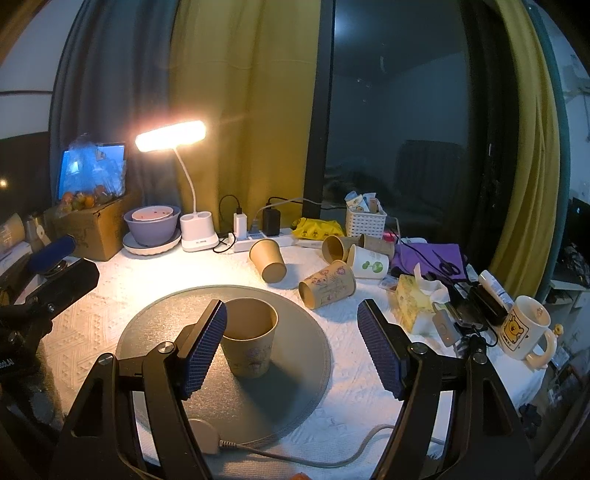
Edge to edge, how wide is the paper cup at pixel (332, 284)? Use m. 0.060
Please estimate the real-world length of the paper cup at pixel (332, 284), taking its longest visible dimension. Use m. 0.101
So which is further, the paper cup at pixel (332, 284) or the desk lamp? desk lamp
